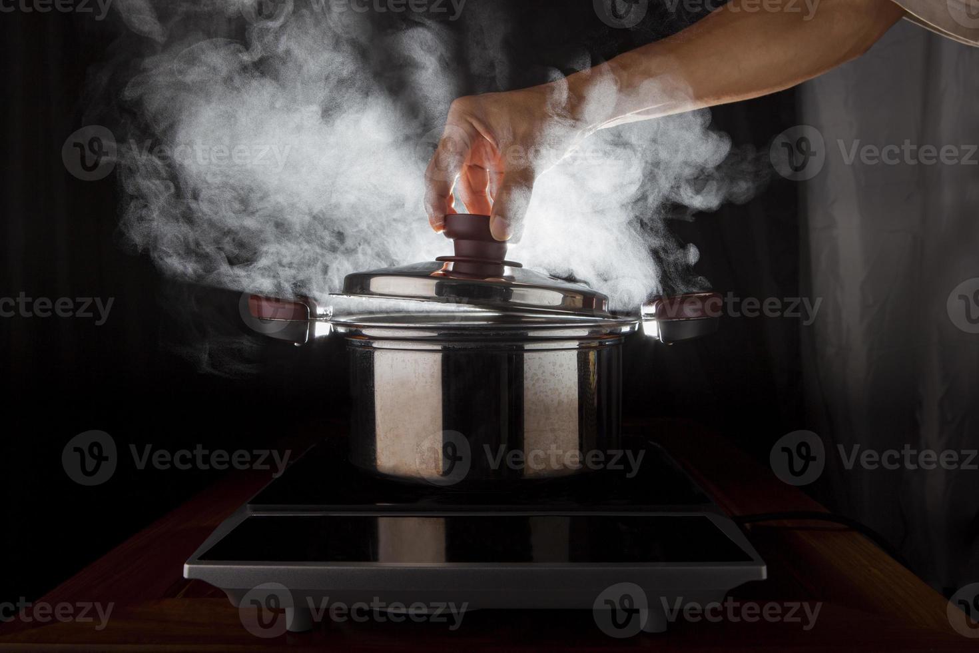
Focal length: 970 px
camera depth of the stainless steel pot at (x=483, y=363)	691 mm
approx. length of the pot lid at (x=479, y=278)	185 mm
